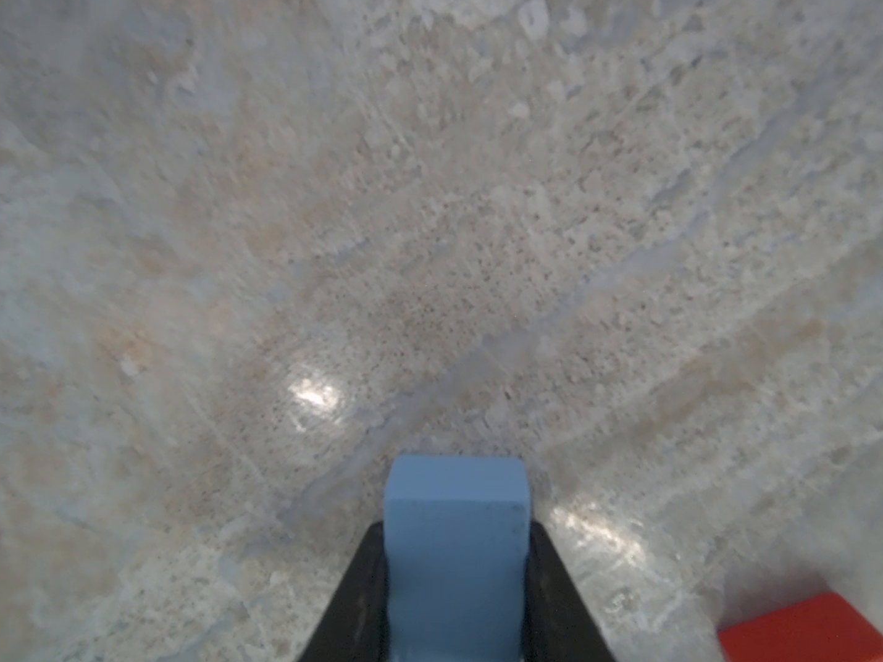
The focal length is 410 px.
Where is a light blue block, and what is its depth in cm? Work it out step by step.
Position in the image: (454, 502)
Endpoints: (388, 561), (525, 561)
Span in the image = 525 - 388 = 137 px
True span ≈ 2.7 cm
Depth = focal length · true span / span in the image = 410 · 2.7 / 137 = 8.1 cm
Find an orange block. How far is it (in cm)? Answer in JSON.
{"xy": [817, 633], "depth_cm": 9.2}
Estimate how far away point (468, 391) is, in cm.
9.1
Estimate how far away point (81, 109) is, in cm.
8.1
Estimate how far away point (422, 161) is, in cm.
8.2
